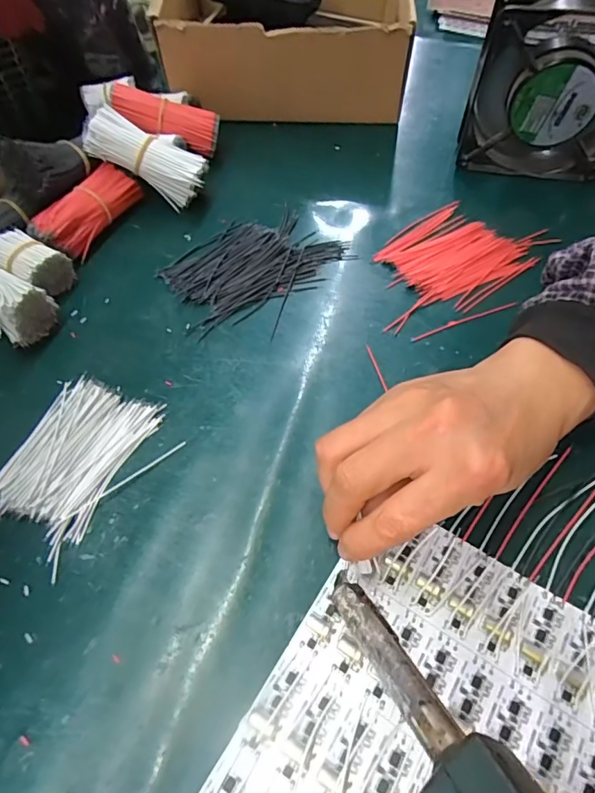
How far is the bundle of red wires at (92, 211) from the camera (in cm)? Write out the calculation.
Edges: (122, 171), (52, 246)
True span ≈ 8.0 cm
Apparent span = √((122 − 52)² + (246 − 171)²) = 103 px
Focal length ≈ 480 px
Distance = focal length × true span ÷ apparent span = 480 × 8.0 ÷ 103 = 37.3 cm
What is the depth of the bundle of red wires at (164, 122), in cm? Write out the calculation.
Edges: (110, 101), (217, 138)
True span ≈ 9.5 cm
Apparent span = √((217 − 110)² + (138 − 101)²) = 113 px
Distance = focal length × true span ÷ apparent span = 480 × 9.5 ÷ 113 = 40.4 cm
